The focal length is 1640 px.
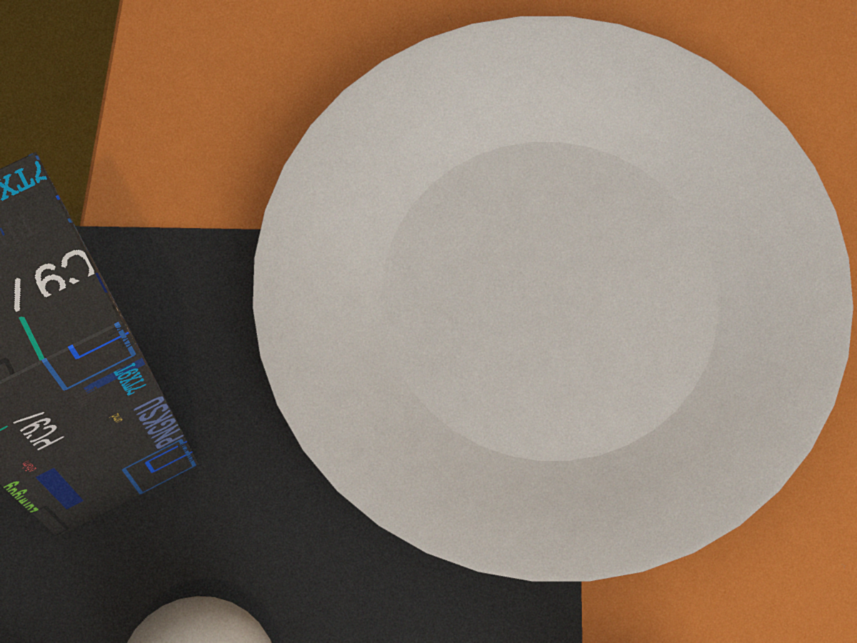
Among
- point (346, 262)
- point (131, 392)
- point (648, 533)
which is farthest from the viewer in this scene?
point (346, 262)

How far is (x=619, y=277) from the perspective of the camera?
0.745 meters

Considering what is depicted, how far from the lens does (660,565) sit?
70.9 cm

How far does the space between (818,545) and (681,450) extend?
0.072 metres

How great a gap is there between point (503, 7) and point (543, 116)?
6.5cm

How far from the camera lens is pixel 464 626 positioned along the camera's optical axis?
2.293 ft

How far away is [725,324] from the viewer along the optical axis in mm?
737

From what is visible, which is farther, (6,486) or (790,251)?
(790,251)

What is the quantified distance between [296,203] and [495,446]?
0.463 feet

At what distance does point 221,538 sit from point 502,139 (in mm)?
224

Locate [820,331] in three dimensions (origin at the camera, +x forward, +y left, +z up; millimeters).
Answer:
(722, -173, -5)

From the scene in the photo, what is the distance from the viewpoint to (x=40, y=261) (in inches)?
21.18

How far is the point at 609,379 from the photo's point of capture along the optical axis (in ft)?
2.395

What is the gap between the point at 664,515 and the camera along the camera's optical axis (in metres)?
0.699

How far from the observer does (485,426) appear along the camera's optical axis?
28.45 inches

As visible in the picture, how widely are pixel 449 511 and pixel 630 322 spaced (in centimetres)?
12.1

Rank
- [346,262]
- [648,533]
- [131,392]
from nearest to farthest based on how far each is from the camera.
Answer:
[131,392], [648,533], [346,262]

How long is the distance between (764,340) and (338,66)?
238 millimetres

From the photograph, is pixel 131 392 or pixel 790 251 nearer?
pixel 131 392

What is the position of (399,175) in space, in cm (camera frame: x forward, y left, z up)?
(75.6, 1.3, 6.7)

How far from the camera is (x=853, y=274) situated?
0.752 meters

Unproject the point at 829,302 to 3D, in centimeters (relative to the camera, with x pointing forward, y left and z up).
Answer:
(72.6, -17.7, 0.8)
